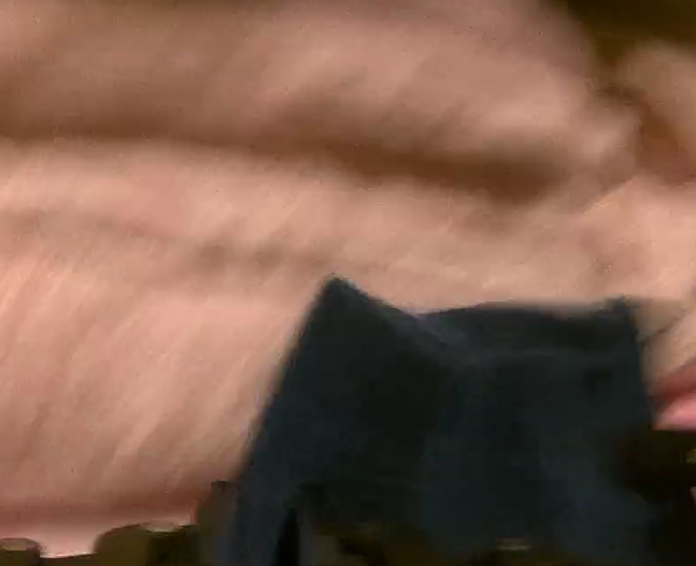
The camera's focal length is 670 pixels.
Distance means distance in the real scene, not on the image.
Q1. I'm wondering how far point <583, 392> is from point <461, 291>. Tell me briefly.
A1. Straight line: 4.8 cm.

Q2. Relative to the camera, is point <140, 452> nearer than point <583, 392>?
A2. Yes.

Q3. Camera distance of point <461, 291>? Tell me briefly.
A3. It's 17.0 cm away.

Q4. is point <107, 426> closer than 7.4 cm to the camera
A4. No.

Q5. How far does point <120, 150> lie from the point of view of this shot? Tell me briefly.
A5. It's roughly 12.6 cm from the lens.

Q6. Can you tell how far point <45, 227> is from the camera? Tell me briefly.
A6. Somewhere near 11.7 cm.

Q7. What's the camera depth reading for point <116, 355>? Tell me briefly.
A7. I'd estimate 12.7 cm.

